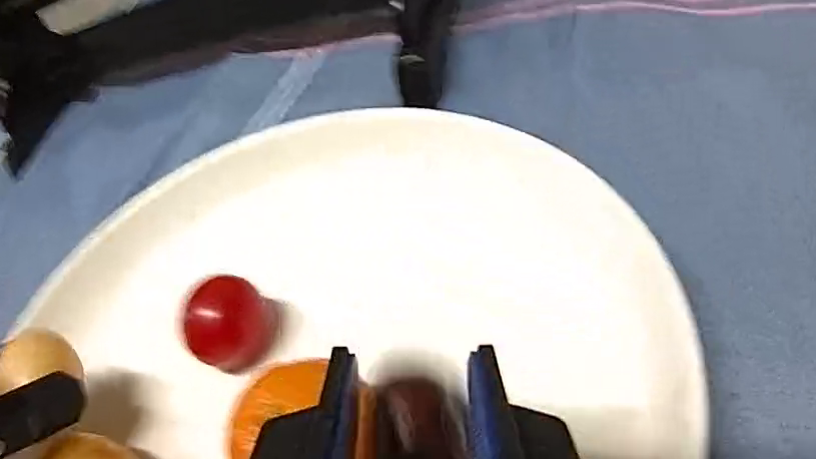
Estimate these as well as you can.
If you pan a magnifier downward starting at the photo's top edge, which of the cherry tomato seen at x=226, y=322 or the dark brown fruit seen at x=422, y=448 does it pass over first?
the cherry tomato
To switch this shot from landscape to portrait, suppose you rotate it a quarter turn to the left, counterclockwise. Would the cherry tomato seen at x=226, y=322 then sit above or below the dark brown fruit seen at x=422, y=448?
below
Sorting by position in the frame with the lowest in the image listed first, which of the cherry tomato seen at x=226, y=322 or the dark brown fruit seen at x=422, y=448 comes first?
the dark brown fruit
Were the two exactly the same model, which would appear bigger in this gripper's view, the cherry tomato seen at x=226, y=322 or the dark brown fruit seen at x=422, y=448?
the dark brown fruit
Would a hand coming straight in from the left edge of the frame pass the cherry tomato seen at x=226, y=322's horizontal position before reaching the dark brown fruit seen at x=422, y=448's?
yes
